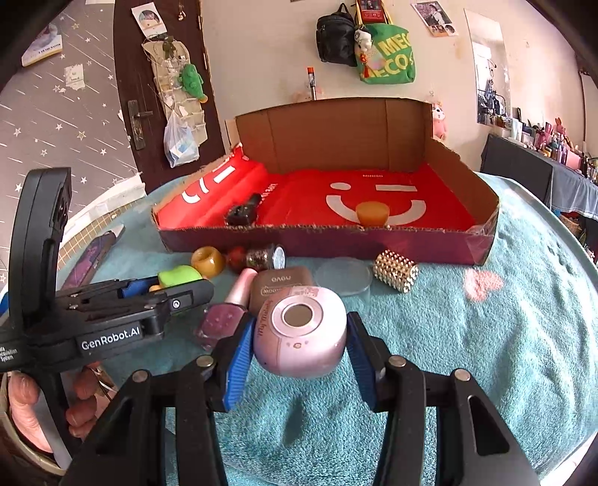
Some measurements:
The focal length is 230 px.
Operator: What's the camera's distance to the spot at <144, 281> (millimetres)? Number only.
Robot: 164
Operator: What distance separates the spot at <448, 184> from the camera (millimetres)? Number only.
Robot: 242
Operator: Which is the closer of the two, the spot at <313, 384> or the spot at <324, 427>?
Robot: spot at <324, 427>
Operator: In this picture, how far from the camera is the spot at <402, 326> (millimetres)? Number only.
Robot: 143
